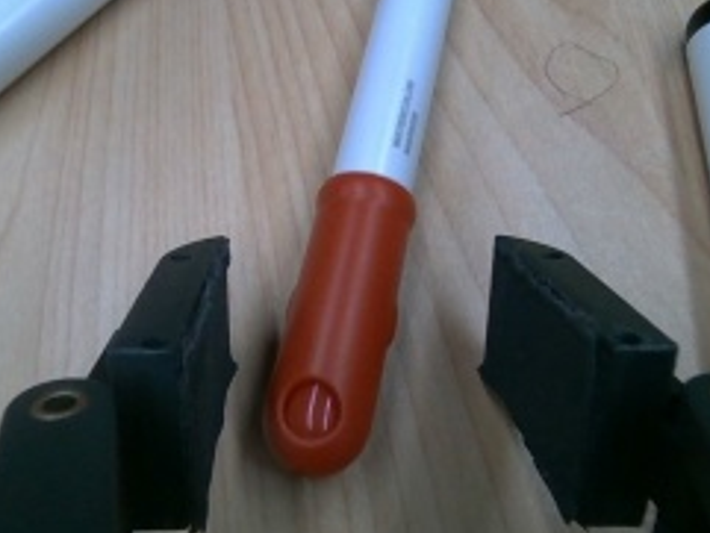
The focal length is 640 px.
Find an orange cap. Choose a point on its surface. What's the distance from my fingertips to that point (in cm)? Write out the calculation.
Where the fingertips would meet: pixel (356, 279), depth ≈ 11.2 cm
Orange cap: pixel (343, 307), depth ≈ 9.6 cm
Forward = object depth - fingertip depth = 9.6 - 11.2 = -1.6 cm
Right of the fingertips ≈ -0.3 cm
Down from the fingertips ≈ 0.3 cm
Distance = √(forward² + right² + down²) = √((-1.6)² + (-0.3)² + 0.3²) = 1.7 cm
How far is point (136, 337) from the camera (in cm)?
6.7
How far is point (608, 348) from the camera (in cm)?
6.4
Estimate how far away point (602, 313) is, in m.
0.068
